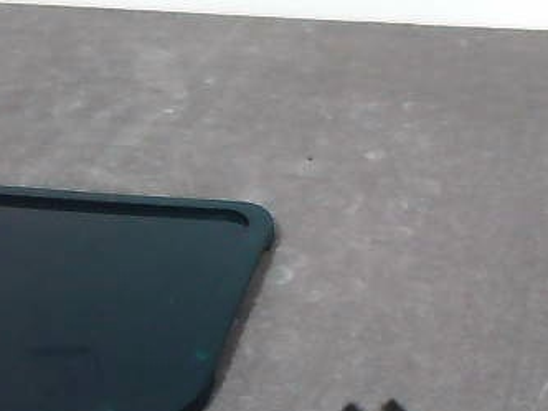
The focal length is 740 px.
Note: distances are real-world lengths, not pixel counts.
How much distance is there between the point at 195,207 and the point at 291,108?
0.508 feet

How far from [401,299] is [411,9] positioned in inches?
16.51

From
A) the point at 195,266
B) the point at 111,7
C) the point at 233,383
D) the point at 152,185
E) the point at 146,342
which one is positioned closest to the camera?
the point at 233,383

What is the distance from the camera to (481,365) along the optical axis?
295 mm

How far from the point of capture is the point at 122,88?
0.573 m

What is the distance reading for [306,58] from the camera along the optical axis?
618 mm

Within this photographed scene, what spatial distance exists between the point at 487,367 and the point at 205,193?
7.84 inches

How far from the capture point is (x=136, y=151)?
18.92 inches

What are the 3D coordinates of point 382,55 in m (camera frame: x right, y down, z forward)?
(0.090, -0.125, 0.621)

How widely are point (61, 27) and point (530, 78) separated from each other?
0.410 m

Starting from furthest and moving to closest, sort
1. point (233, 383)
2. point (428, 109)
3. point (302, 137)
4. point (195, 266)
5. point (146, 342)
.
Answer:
1. point (428, 109)
2. point (302, 137)
3. point (195, 266)
4. point (146, 342)
5. point (233, 383)

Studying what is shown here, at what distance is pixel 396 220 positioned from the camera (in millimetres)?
396

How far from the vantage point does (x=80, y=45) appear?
658 millimetres

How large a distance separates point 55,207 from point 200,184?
78 millimetres

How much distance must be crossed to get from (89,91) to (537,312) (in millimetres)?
374

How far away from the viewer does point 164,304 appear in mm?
337

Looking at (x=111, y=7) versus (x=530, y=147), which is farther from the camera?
(x=111, y=7)

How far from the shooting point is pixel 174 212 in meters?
0.406

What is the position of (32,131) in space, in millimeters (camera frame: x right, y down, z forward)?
(-154, -47, 511)

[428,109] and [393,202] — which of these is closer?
[393,202]

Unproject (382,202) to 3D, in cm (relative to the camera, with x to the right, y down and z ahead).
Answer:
(6.0, -0.2, 41.5)

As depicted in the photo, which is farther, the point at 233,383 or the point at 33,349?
the point at 33,349

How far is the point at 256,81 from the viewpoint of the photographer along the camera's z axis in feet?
1.892
